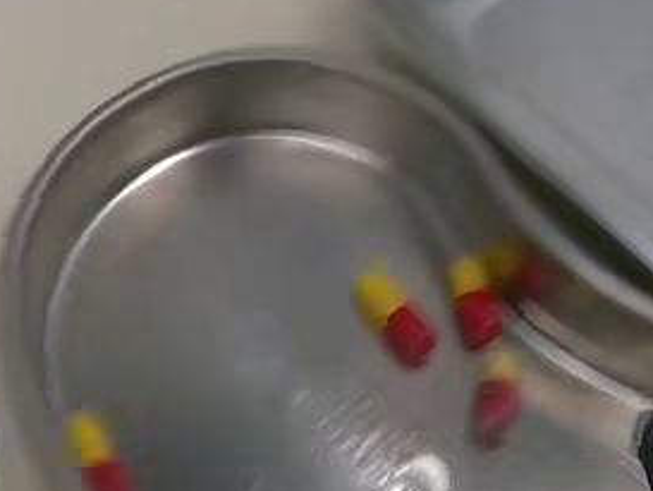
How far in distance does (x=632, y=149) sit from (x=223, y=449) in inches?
4.95

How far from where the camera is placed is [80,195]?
0.658ft

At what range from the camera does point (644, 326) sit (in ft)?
0.618

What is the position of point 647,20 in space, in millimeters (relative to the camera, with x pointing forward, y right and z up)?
(268, 85, 59)

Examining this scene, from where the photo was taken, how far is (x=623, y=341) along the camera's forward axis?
19.4 cm

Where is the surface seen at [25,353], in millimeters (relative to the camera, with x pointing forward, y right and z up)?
(174, -57, -20)

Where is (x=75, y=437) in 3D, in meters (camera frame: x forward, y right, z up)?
(0.175, -0.048, -0.037)

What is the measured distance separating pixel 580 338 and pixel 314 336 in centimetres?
5.5

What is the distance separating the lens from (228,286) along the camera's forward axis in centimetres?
20.6

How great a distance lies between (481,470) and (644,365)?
0.128 ft

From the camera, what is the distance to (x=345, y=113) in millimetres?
226

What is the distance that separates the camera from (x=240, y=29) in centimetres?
25.5

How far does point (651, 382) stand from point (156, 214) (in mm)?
110

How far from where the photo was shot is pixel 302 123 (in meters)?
0.227

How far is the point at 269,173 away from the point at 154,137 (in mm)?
28

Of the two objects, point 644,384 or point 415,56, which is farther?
point 415,56

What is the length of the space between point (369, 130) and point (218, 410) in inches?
3.03

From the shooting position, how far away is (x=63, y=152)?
204mm

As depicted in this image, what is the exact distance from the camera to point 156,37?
25.3cm
